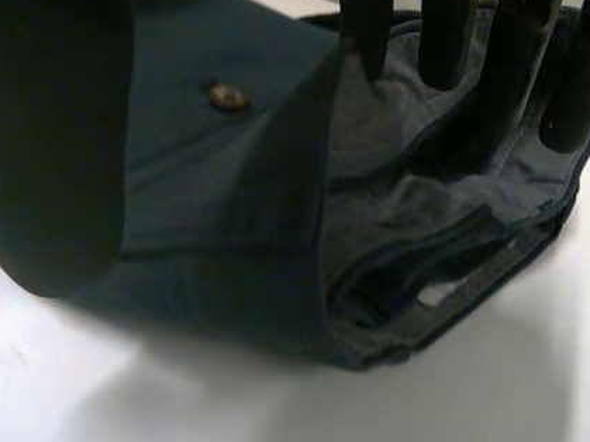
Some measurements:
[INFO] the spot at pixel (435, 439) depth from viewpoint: 16.6 cm
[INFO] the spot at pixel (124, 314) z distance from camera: 19.1 cm
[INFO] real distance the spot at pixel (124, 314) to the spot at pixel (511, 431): 13.3 cm
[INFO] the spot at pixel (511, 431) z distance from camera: 17.1 cm
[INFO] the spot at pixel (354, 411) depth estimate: 17.1 cm
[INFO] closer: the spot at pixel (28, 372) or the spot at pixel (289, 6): The spot at pixel (28, 372)
